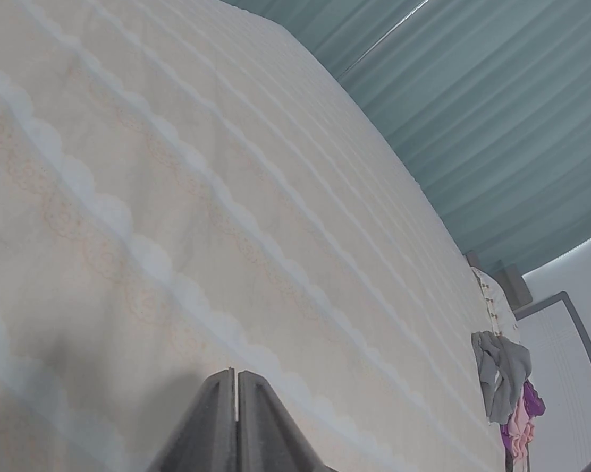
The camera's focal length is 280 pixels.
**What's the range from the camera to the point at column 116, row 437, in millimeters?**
~75 mm

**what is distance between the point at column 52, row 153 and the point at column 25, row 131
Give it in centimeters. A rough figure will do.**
~2 cm

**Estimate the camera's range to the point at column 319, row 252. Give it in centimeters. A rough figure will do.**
~25 cm

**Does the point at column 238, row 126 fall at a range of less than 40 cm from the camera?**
yep

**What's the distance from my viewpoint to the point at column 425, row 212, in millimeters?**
~938 mm

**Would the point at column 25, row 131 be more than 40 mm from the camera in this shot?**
yep

